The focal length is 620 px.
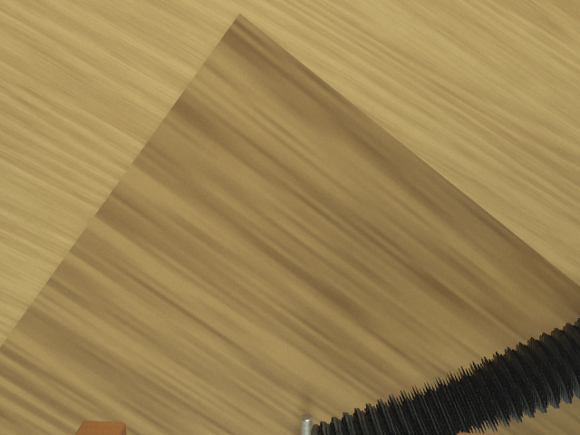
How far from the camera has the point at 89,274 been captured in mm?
183

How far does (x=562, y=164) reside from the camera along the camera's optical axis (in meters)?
0.17

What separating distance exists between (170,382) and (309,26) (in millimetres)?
114

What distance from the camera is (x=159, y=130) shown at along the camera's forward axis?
0.17 metres

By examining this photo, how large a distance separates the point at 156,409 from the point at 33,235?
0.214ft

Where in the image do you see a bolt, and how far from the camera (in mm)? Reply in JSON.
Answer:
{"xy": [563, 353], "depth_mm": 159}

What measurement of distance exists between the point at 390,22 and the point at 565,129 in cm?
5.8

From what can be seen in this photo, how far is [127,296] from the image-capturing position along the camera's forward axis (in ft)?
0.61

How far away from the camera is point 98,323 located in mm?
188

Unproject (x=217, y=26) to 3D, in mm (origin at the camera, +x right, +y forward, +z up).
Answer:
(-19, 164, 51)

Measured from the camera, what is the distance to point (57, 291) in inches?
7.27

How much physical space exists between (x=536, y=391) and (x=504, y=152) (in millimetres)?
66

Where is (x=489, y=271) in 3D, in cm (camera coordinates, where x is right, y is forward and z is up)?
(6.0, 18.3, -1.6)

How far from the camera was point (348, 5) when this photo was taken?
163 mm

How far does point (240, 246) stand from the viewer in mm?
181
